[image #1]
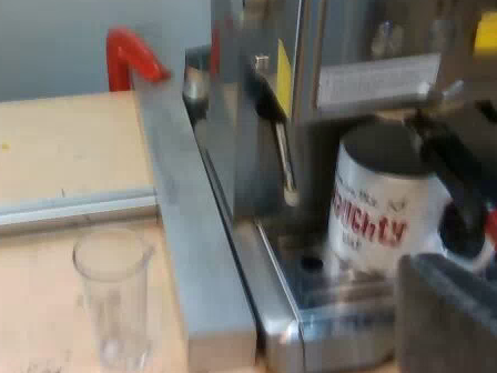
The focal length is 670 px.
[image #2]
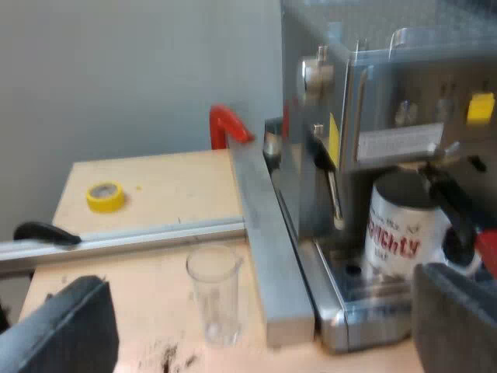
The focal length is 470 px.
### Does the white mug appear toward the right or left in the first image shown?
right

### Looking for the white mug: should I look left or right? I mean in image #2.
right

